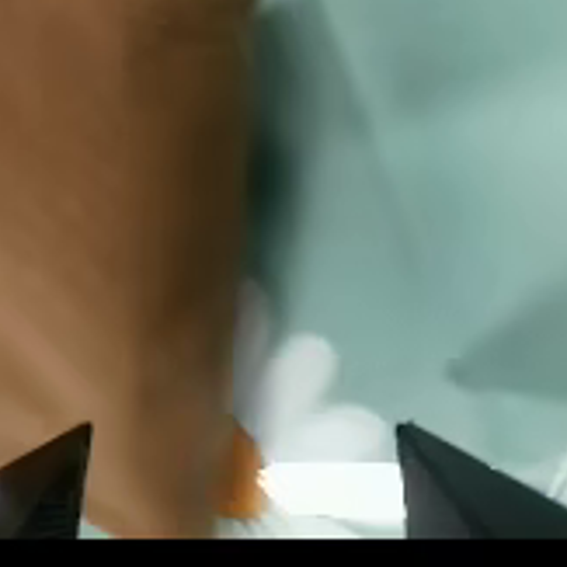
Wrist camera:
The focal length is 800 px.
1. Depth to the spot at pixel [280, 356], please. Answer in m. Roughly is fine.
Estimated at 0.20 m.
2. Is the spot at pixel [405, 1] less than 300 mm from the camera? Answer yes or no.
yes
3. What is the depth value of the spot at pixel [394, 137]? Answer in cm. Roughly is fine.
16 cm, roughly.
